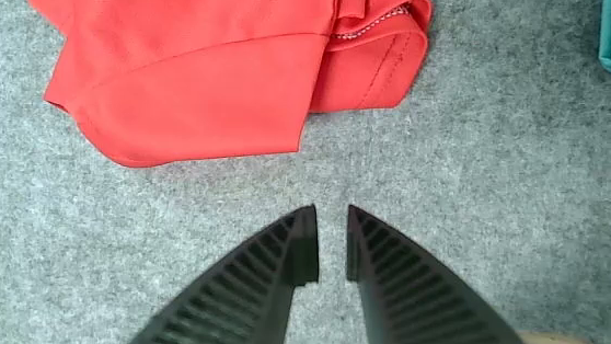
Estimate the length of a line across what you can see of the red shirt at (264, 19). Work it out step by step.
Actual span ≈ 19.7 cm
Endpoints: (47, 19), (429, 19)
Apparent span = 429 - 47 = 382 px
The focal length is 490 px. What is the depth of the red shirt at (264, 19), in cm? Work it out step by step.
Distance from the camera = focal length · actual span / apparent span = 490 · 19.7 / 382 = 25.3 cm
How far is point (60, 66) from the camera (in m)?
0.245
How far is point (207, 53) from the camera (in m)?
0.230
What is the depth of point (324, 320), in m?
0.256
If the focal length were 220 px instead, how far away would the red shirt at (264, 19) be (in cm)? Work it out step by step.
Distance from the camera = focal length · actual span / apparent span = 220 · 19.7 / 382 = 11.3 cm
